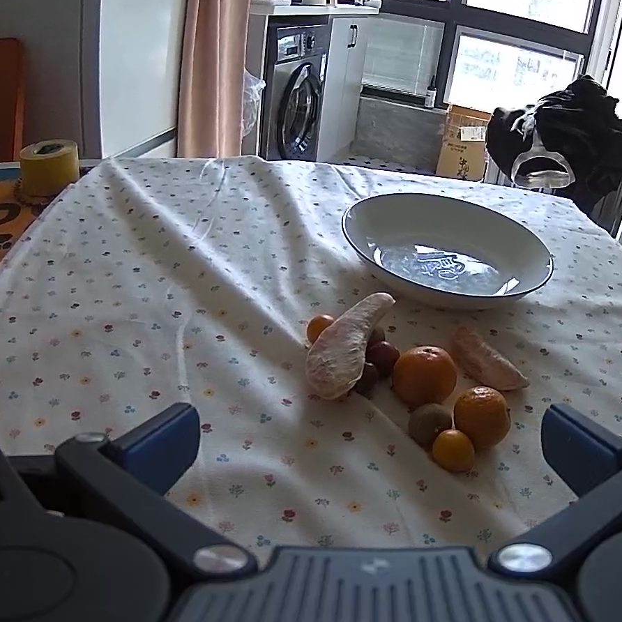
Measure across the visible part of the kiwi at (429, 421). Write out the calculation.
True span ≈ 2.8 cm
Endpoints: (412, 438), (445, 407)
Span in the image = √((445 − 412)² + (438 − 407)²) = 45 px
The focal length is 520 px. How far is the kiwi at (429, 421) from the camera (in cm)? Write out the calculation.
Distance = focal length × true span ÷ span in the image = 520 × 2.8 ÷ 45 = 32.4 cm
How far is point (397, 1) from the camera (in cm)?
270.1
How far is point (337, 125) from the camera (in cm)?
264.5
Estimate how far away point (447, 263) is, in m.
0.515
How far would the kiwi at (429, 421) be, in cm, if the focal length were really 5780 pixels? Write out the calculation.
Distance = focal length × true span ÷ span in the image = 5780 × 2.8 ÷ 45 = 359.6 cm
